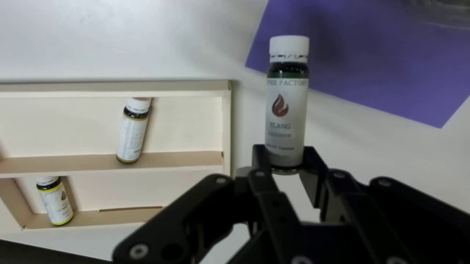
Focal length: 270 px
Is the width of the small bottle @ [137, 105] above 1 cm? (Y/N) Y
